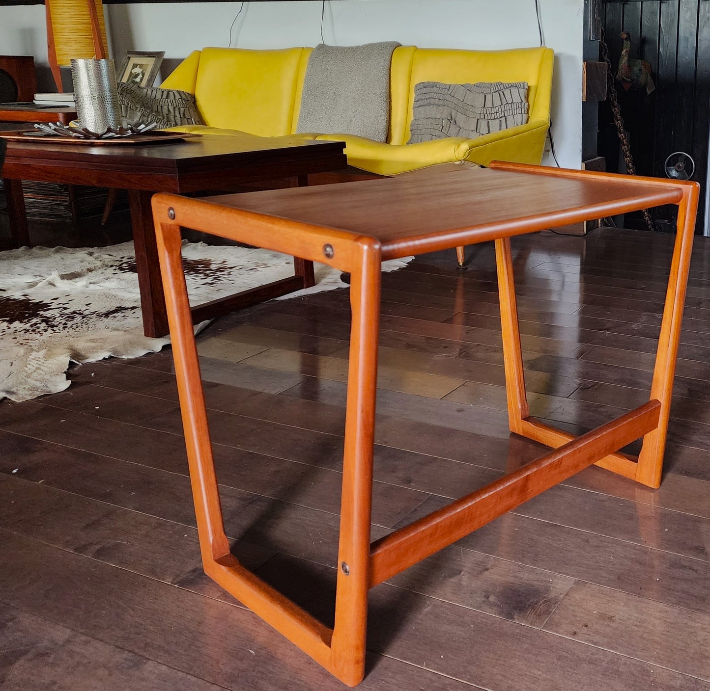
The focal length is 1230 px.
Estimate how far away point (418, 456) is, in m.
3.020
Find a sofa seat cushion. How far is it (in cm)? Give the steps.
Pixel: (398, 152)
Edge pixels: (316, 138), (465, 151)
Apparent span = √((465 − 316)² + (151 − 138)²) = 150 px
Actual span ≈ 55.5 cm
Distance = focal length × actual span ÷ apparent span = 1230 × 55.5 ÷ 150 = 455.1 cm
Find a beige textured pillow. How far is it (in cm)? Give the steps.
Pixel: (467, 108)
Edge pixels: (412, 116), (526, 101)
Apparent span = √((526 − 412)² + (116 − 101)²) = 115 px
Actual span ≈ 44.8 cm
Distance = focal length × actual span ÷ apparent span = 1230 × 44.8 ÷ 115 = 479.2 cm
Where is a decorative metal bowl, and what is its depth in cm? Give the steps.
Pixel: (90, 135)
Edge pixels: (35, 126), (153, 129)
Apparent span = √((153 − 35)² + (129 − 126)²) = 118 px
Actual span ≈ 39.2 cm
Distance = focal length × actual span ÷ apparent span = 1230 × 39.2 ÷ 118 = 408.6 cm
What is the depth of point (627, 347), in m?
3.538
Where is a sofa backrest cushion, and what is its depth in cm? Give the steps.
Pixel: (478, 71)
Edge pixels: (410, 77), (551, 66)
Apparent span = √((551 − 410)² + (77 − 66)²) = 141 px
Actual span ≈ 56.2 cm
Distance = focal length × actual span ÷ apparent span = 1230 × 56.2 ÷ 141 = 490.3 cm
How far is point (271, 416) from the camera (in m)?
3.198
